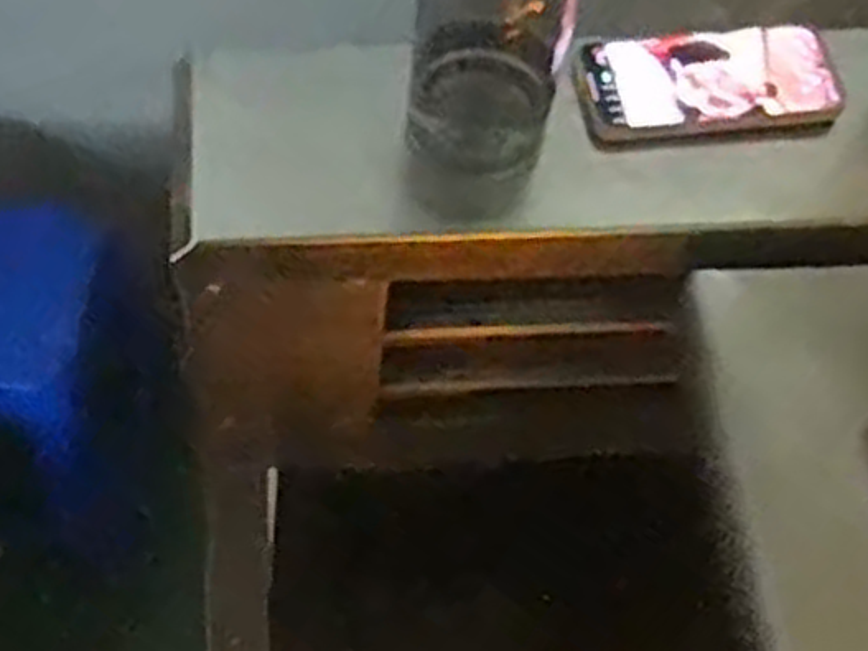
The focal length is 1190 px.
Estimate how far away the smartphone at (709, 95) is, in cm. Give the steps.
Edges: (577, 98), (839, 77)
Actual size across the line of sight ≈ 17.2 cm
Apparent size = √((839 − 577)² + (98 − 77)²) = 263 px
Distance from the camera = focal length × actual size / apparent size = 1190 × 17.2 / 263 = 77.8 cm
